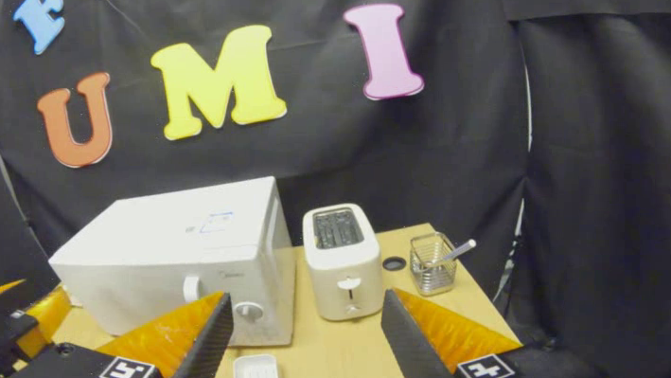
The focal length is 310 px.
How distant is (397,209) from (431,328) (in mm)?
833

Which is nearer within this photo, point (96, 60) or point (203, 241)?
point (203, 241)

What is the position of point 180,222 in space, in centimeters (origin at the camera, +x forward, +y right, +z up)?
(48.7, -27.4, -6.9)

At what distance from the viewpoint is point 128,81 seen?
0.696m

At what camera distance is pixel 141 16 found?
0.619m

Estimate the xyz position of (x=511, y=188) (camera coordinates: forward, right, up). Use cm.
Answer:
(92.2, 61.0, -0.1)

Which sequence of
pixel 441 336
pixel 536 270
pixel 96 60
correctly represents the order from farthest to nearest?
1. pixel 536 270
2. pixel 96 60
3. pixel 441 336

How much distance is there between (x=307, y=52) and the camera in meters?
0.772

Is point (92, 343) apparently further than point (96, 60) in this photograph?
No

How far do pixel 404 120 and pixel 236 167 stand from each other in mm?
510

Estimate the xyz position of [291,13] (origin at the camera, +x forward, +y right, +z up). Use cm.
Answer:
(73.2, -10.9, 57.0)

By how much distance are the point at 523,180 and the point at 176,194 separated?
3.482 feet

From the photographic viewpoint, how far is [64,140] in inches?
27.66

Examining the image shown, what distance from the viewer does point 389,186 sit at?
89.8 centimetres

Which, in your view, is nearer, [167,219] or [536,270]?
[167,219]

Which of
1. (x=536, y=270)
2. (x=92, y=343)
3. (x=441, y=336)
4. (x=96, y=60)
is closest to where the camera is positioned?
(x=441, y=336)

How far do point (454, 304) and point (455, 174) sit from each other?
1.642 ft

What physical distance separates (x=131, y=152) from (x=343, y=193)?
2.189 feet

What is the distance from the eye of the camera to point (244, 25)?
731 millimetres

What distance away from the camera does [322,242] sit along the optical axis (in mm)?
537

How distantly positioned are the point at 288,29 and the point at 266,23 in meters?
0.069

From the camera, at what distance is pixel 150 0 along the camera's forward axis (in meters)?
0.613

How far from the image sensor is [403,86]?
0.800m
